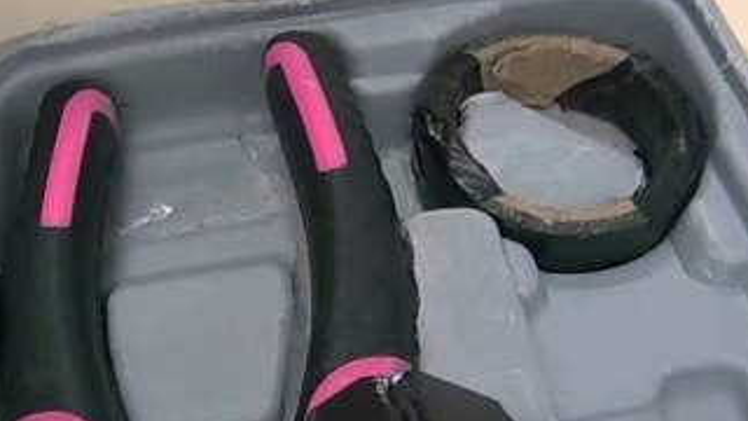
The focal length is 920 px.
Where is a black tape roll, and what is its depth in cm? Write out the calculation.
Location: (620, 87)
Edge pixels: (430, 73), (680, 210)
Size in pixels = √((680 - 430)² + (210 - 73)²) = 285 px
Actual size ≈ 4.4 cm
Depth = focal length · actual size / size in pixels = 920 · 4.4 / 285 = 14.2 cm
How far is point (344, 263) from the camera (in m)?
0.121
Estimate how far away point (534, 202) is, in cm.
13.8
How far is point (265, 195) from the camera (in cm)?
15.1
